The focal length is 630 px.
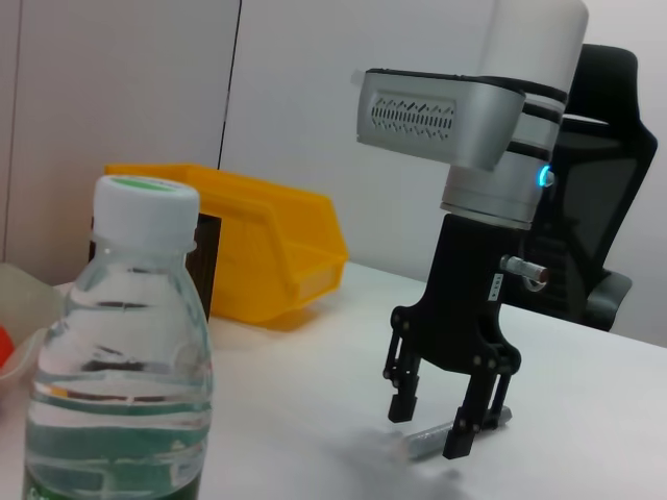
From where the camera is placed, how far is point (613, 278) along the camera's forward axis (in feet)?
4.71

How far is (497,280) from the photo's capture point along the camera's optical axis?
0.35 m

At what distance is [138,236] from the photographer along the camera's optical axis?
188mm

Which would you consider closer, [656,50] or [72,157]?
[72,157]

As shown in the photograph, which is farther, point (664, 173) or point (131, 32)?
point (664, 173)

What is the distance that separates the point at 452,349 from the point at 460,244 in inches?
2.41

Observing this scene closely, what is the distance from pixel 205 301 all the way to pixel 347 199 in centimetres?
44.7

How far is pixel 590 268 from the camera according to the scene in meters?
1.63

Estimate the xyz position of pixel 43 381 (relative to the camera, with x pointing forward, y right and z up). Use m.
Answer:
(0.192, -0.085, -0.039)

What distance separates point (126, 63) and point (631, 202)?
4.368ft

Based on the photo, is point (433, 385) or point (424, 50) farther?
point (424, 50)

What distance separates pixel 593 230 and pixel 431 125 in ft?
4.83

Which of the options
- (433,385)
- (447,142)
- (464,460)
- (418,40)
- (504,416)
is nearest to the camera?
(447,142)

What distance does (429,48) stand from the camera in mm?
861

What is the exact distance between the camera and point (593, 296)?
130.3 centimetres

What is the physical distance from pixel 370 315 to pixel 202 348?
489 millimetres

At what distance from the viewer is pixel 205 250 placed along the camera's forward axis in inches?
19.62

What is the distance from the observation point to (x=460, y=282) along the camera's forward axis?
1.173 ft

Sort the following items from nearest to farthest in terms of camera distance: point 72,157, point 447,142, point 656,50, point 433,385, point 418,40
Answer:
point 447,142 → point 433,385 → point 72,157 → point 418,40 → point 656,50

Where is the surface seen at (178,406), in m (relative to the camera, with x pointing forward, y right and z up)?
(0.199, -0.046, -0.048)

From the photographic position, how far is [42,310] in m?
0.44

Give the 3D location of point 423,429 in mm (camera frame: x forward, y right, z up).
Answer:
(455, 69, -127)

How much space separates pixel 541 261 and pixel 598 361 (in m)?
1.08
